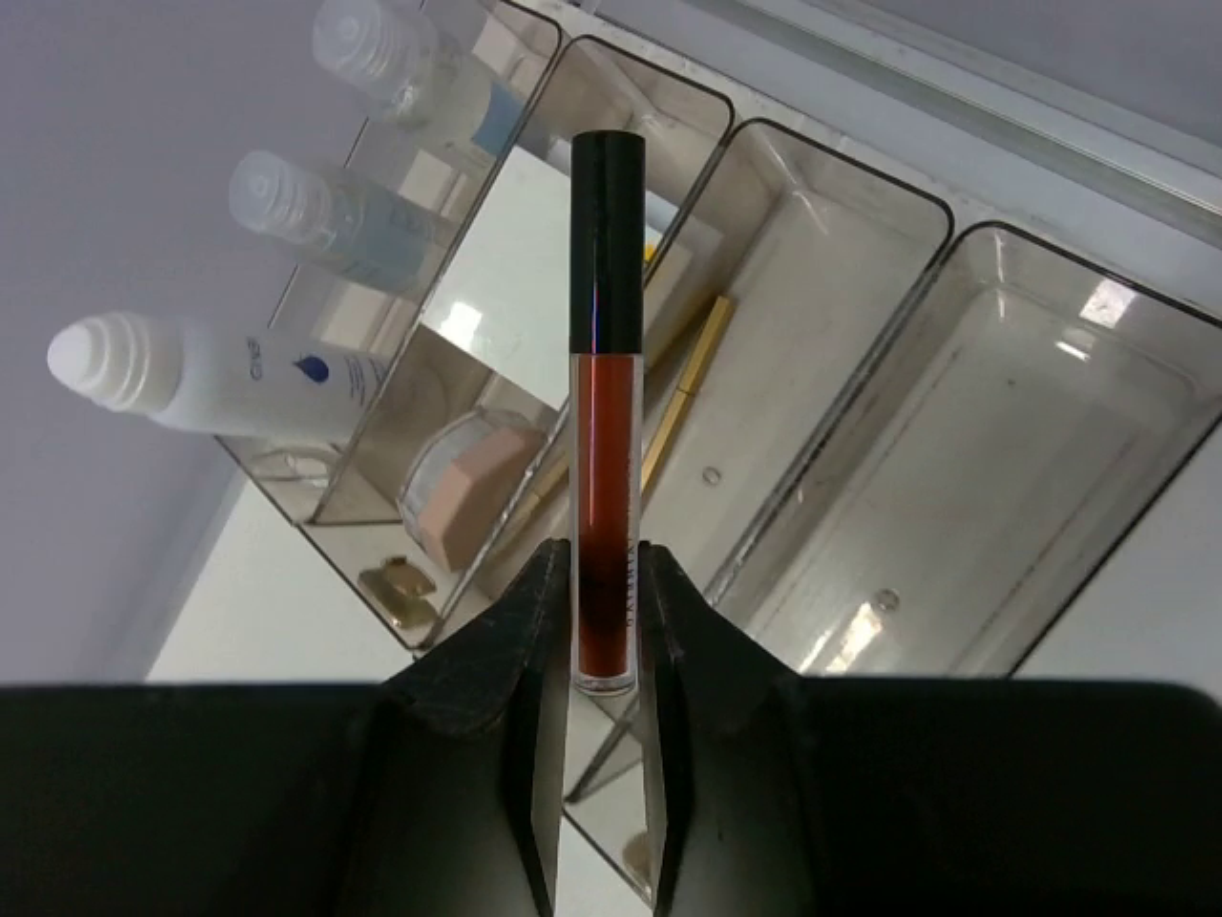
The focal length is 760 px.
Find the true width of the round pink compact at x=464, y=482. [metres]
approx. 0.039 metres
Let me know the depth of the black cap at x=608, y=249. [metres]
approx. 0.130 metres
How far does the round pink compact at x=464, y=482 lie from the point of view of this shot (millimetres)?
approx. 277 millimetres
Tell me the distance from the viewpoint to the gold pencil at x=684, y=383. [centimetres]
approx. 30.5 centimetres
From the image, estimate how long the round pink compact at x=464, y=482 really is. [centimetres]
approx. 6.4 centimetres
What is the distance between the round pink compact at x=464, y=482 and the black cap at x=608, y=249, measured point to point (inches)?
approx. 6.4 inches
